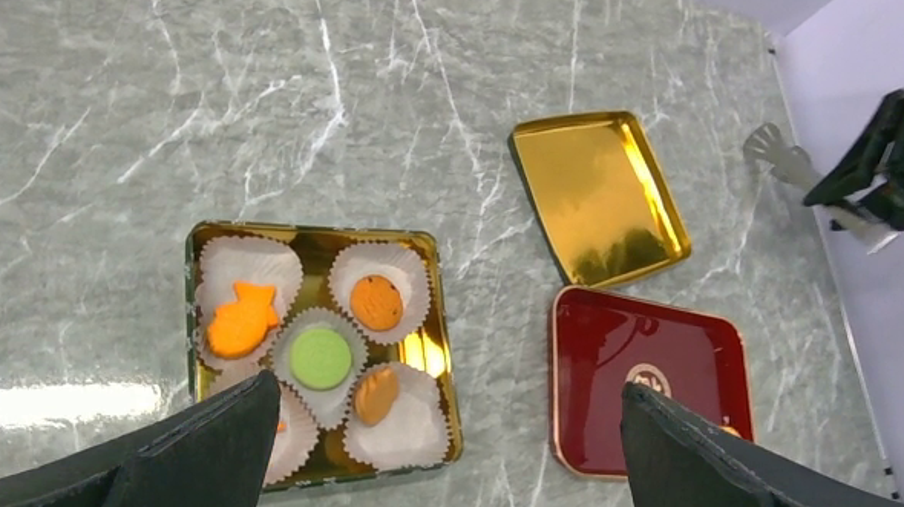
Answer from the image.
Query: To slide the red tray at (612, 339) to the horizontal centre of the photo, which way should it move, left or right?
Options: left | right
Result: left
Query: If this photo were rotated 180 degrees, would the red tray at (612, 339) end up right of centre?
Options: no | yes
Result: no
